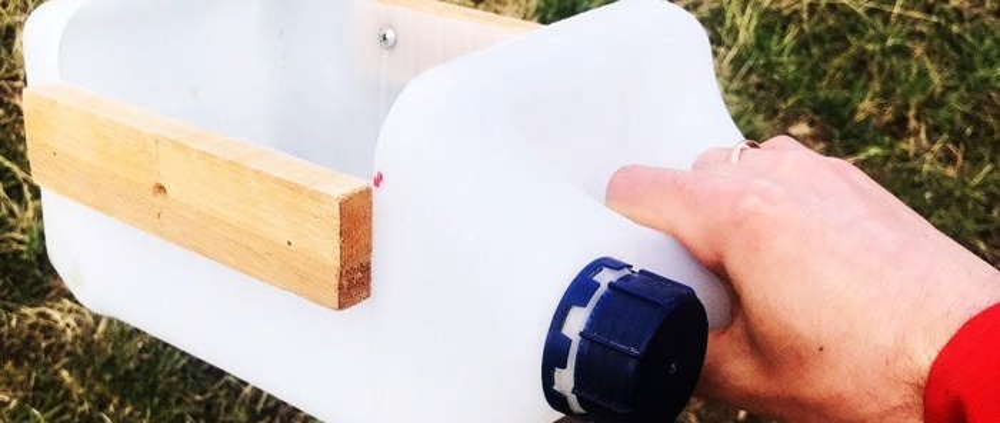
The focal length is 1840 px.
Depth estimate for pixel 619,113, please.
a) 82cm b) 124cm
a
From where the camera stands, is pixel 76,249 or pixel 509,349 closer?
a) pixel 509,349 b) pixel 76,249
a
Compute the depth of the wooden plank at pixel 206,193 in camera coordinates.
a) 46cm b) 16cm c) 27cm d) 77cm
d
